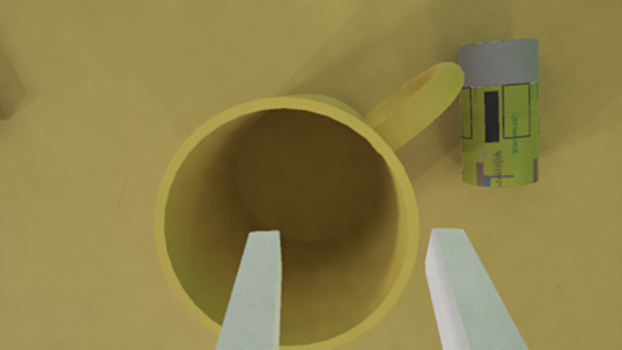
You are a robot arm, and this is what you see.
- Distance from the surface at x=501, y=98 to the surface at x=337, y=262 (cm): 10
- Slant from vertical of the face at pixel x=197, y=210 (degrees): 0
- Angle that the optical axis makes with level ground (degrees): 80
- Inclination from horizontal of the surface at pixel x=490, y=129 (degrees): 29
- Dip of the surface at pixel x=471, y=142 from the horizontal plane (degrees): 61
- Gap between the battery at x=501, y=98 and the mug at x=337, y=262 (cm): 2
